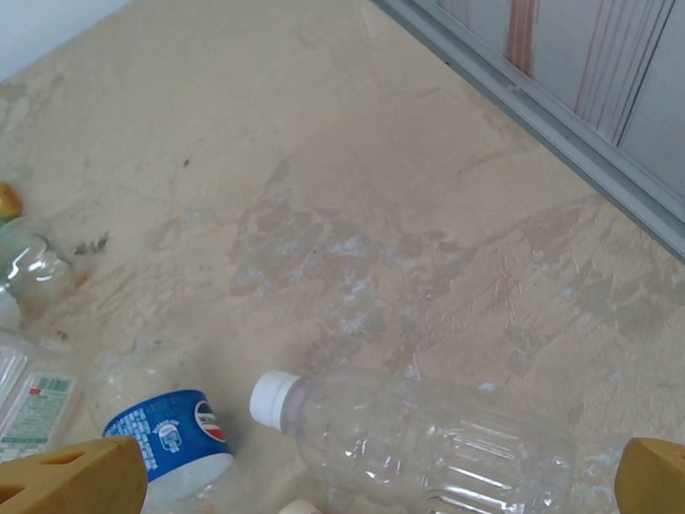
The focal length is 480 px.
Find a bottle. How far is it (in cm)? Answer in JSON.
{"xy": [485, 473], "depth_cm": 20.7}
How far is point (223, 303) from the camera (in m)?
0.334
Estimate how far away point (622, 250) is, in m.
0.293
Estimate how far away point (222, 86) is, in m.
0.424
